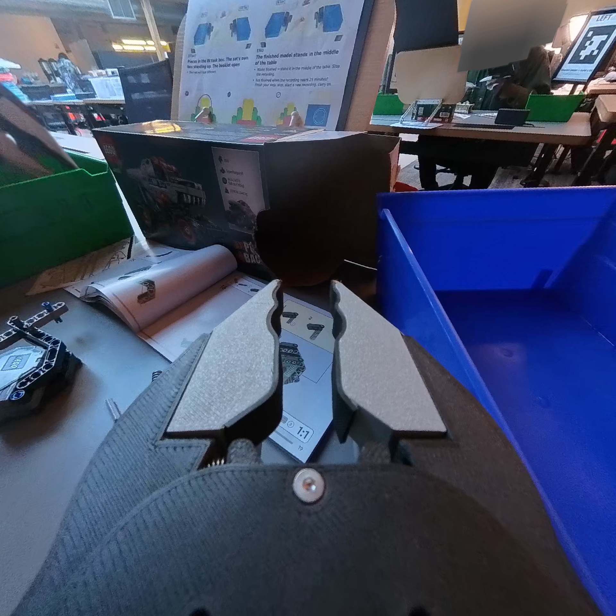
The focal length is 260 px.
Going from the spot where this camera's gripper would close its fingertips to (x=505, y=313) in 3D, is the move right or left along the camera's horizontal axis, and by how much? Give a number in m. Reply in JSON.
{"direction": "right", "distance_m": 0.194}

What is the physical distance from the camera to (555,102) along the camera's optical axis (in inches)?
47.72

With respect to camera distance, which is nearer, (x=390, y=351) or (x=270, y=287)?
(x=390, y=351)

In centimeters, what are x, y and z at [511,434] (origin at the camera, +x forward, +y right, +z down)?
(7.6, 6.0, 3.7)

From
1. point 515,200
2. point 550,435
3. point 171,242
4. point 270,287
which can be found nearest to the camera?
point 270,287

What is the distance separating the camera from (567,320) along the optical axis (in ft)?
0.795

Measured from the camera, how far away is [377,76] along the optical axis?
11.24 inches

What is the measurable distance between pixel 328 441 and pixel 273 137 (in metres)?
0.251

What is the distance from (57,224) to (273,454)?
404 millimetres

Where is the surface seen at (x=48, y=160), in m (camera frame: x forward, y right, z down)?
(0.434, -0.436, -0.248)

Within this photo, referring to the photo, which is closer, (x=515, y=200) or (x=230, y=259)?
(x=515, y=200)

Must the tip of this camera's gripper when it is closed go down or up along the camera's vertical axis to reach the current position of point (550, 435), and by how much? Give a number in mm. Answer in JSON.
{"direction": "down", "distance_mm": 97}

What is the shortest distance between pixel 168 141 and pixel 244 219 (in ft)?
0.347

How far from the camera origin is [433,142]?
1.382 metres

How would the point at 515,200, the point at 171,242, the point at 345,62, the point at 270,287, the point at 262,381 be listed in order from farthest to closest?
1. the point at 171,242
2. the point at 345,62
3. the point at 515,200
4. the point at 270,287
5. the point at 262,381

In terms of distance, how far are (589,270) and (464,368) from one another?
0.257 metres

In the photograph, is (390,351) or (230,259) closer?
(390,351)

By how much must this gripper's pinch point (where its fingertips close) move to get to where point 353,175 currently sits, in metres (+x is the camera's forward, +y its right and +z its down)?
(0.083, 0.042, -0.107)

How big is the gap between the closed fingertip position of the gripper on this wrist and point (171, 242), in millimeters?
302

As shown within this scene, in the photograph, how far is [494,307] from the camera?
0.850 ft

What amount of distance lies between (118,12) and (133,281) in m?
8.050

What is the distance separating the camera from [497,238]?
0.800ft

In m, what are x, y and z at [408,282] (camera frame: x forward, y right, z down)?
(0.156, 0.060, -0.016)

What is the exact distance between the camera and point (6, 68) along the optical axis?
412.2cm

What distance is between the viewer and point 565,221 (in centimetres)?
23.3

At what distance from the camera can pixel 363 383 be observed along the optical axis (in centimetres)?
7.6

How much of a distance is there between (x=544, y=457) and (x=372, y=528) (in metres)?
0.185
